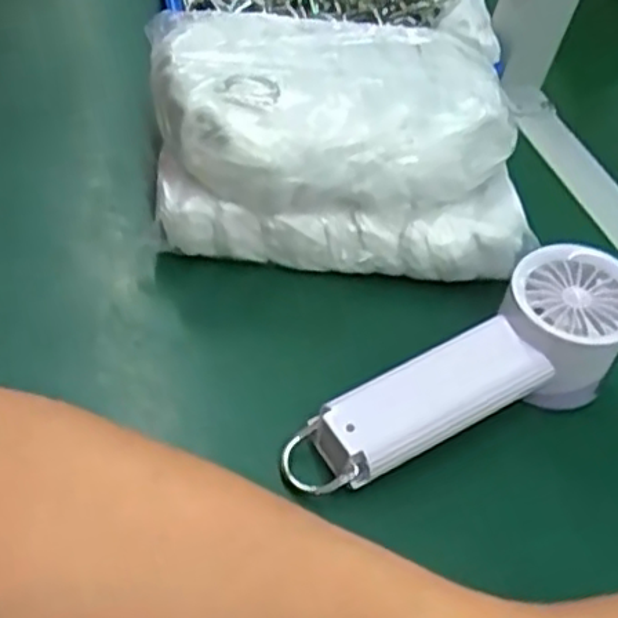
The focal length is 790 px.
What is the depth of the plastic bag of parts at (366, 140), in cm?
48.0
